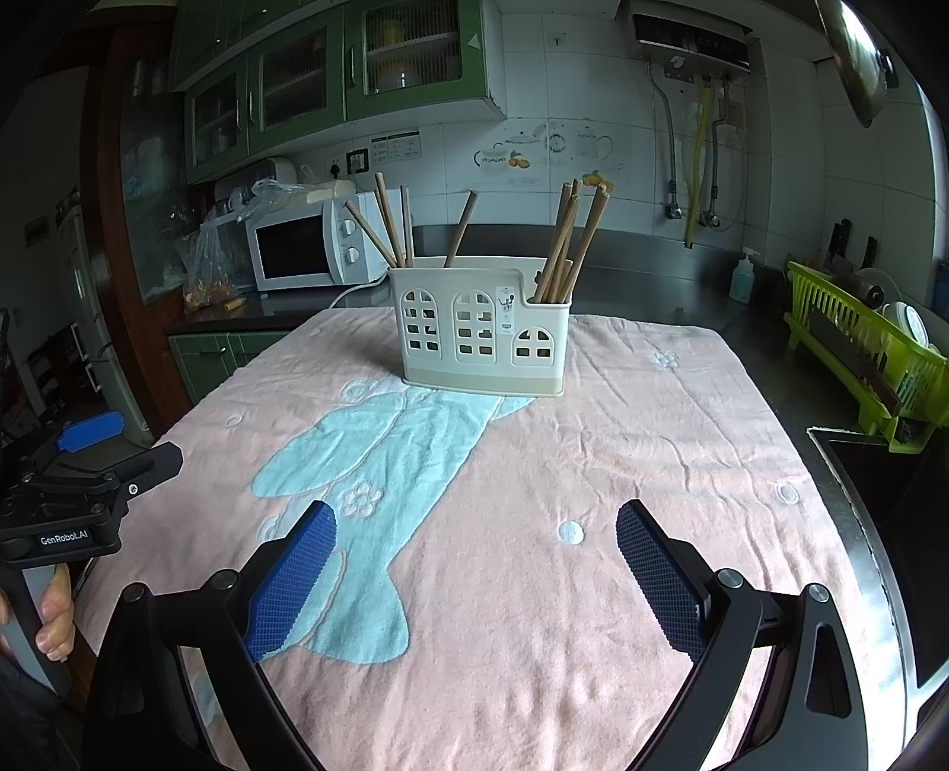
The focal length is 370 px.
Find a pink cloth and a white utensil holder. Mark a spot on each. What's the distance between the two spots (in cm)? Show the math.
Pink cloth: at (538, 657), depth ≈ 17.6 cm
White utensil holder: at (473, 333), depth ≈ 38.0 cm
Offset in the image plane ≈ 22.8 cm
Depth offset = 38.0 - 17.6 = 20.4 cm
Total distance = sqrt(offset in the image plane^2 + depth offset^2) = sqrt(22.8^2 + 20.4^2) = 30.6 cm
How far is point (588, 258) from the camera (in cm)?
103.6
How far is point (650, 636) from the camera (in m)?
0.176
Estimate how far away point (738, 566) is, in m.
0.202
